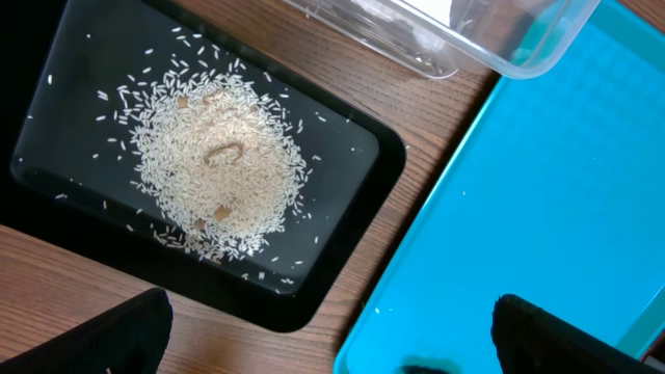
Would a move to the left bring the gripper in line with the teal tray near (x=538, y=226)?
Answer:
No.
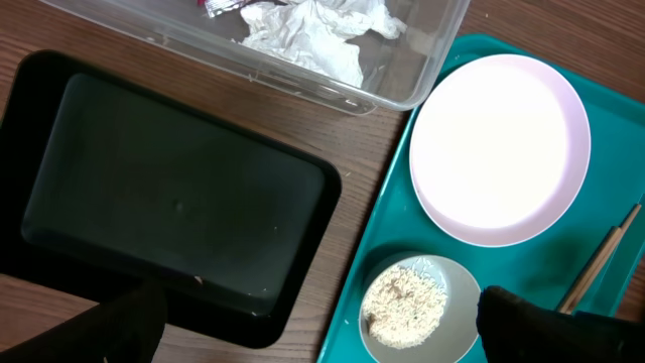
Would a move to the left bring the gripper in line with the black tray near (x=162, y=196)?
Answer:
Yes.
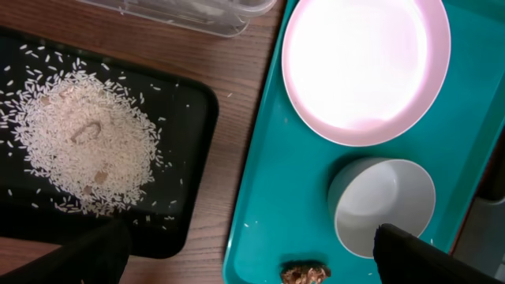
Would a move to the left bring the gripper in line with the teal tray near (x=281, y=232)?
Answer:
No.
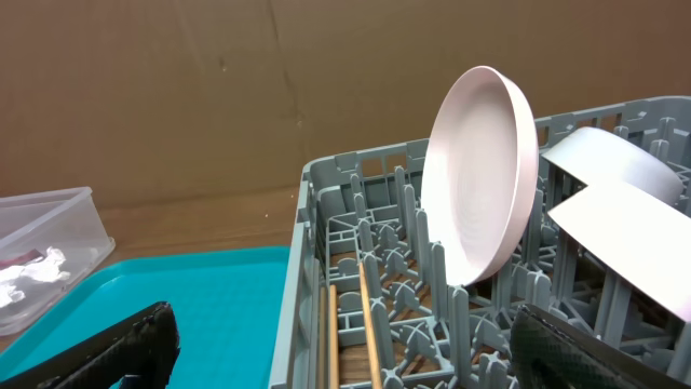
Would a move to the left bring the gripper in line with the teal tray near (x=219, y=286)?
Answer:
Yes.
